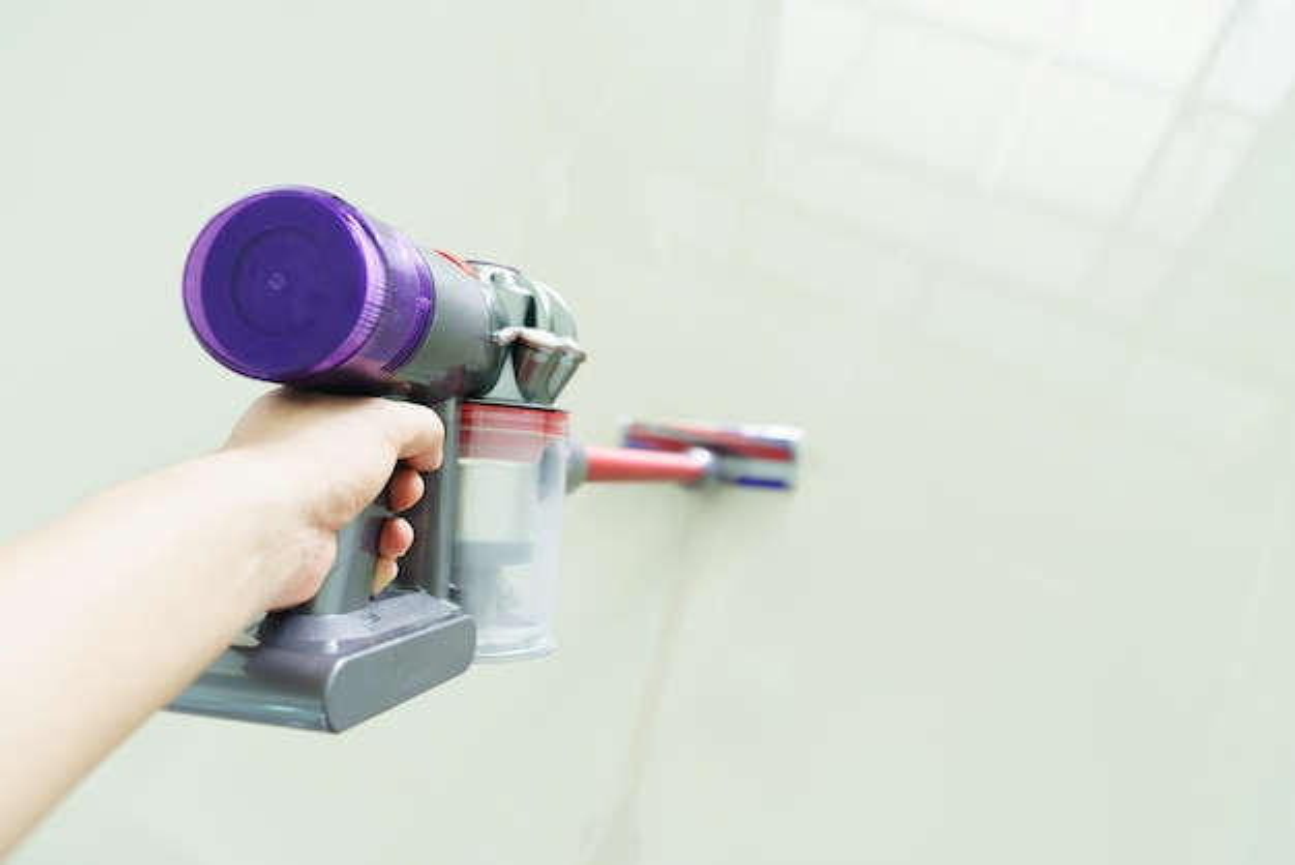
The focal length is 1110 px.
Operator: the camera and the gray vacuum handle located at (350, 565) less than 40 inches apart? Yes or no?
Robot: Yes.
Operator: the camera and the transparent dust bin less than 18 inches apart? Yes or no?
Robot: No.
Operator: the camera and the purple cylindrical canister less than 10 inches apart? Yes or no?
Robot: No.
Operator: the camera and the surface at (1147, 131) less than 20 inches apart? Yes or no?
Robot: No.
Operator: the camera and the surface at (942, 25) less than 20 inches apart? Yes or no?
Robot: No.
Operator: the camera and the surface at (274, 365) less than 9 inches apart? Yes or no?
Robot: No.
